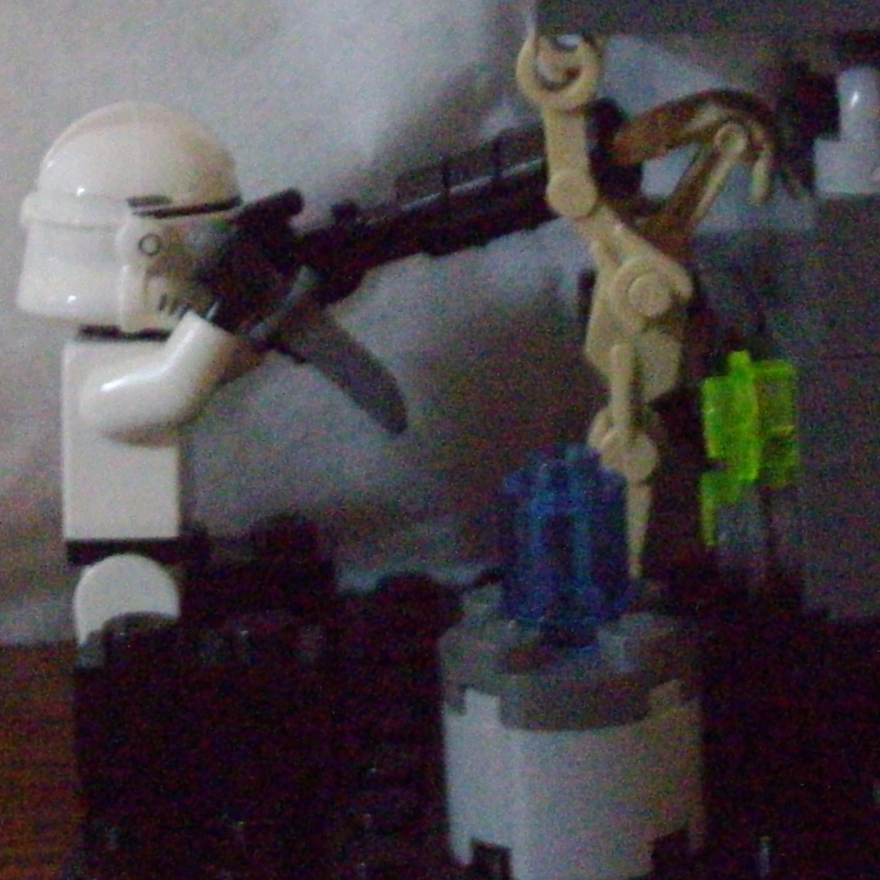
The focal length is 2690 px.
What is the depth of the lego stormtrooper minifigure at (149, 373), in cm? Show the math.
Edge pixels: (116, 104), (156, 616)
True size ≈ 3.6 cm
Size in pixels = √((156 − 116)² + (616 − 104)²) = 514 px
Distance from the camera = focal length × true size / size in pixels = 2690 × 3.6 / 514 = 18.8 cm
